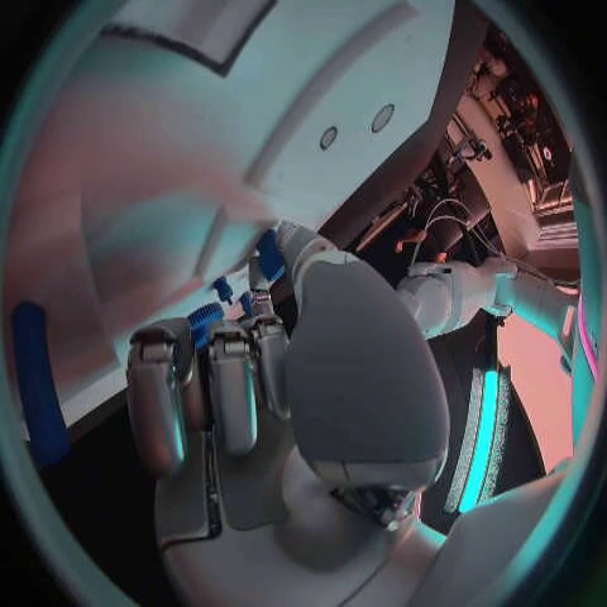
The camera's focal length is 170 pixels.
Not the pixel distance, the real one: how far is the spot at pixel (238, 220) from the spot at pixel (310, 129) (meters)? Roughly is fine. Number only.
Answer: 0.05
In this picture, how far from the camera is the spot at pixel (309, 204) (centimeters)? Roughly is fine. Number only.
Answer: 13
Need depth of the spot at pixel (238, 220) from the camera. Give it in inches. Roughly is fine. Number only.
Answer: 3
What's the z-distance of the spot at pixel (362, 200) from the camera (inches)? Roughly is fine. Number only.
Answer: 10
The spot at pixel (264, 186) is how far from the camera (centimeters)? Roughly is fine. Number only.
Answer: 8
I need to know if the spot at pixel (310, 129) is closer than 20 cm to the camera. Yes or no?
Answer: yes
